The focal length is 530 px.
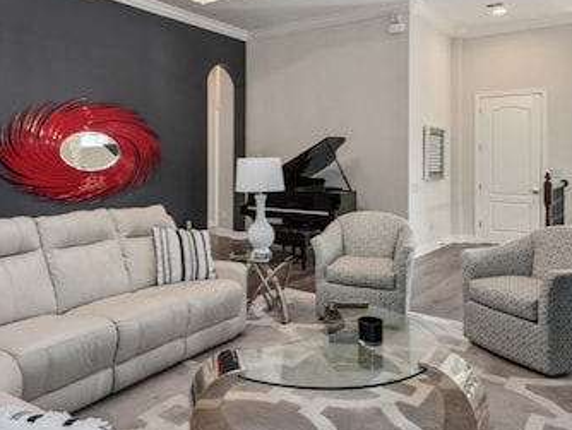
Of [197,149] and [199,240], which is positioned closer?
[199,240]

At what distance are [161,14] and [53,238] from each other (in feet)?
12.0

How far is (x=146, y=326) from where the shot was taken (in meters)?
2.99

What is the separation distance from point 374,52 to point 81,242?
4461 mm

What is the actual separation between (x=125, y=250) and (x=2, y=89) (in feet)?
6.90

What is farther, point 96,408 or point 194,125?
point 194,125

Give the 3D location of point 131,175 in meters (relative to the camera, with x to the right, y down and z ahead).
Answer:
(-1.70, -0.44, 5.60)

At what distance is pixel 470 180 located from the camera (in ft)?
25.6

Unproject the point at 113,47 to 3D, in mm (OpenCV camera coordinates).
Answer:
(-1850, -1802, 5357)

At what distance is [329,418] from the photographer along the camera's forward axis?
9.06 ft

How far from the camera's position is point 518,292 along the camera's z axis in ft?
11.4

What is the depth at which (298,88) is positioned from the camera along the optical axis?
7.01 meters

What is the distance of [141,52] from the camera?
18.6 feet

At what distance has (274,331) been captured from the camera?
13.0ft

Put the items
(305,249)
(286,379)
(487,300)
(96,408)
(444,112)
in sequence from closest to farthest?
(286,379)
(96,408)
(487,300)
(305,249)
(444,112)

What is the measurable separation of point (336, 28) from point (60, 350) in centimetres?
541

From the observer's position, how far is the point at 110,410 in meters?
2.77

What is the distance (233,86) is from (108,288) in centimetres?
464

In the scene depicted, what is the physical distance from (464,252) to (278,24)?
436 centimetres

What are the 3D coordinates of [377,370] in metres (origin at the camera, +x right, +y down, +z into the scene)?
(0.38, 0.65, 2.34)

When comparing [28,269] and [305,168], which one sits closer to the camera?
[28,269]

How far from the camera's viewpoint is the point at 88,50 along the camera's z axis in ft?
16.7

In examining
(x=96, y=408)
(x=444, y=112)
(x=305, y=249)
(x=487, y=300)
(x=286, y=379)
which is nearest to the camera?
(x=286, y=379)
